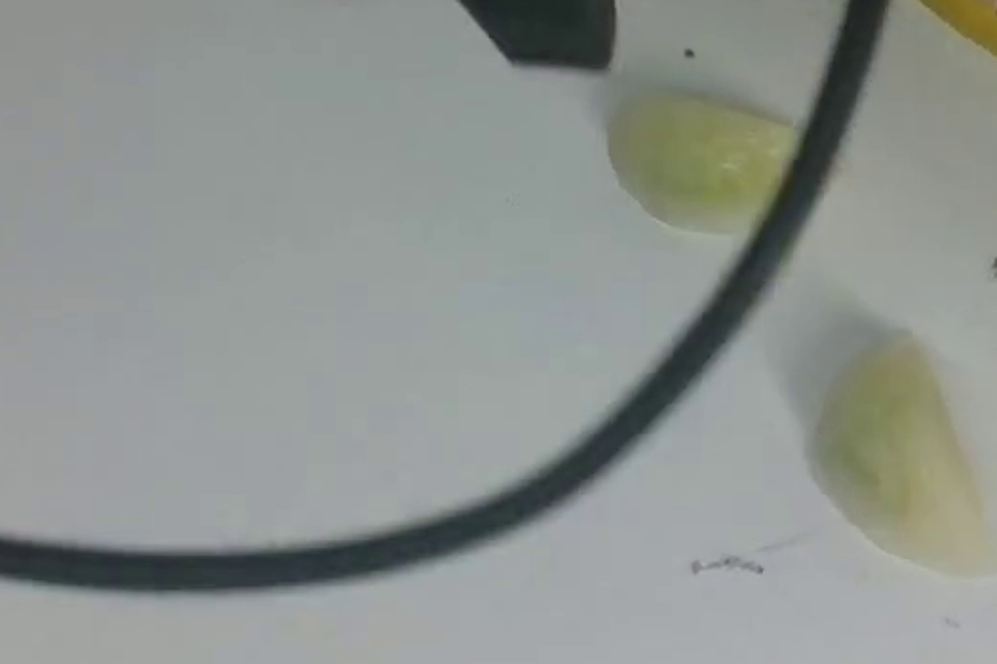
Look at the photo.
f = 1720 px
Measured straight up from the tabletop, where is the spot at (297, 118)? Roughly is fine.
It's 0.00 m up.
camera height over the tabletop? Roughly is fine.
It's 0.39 m up.
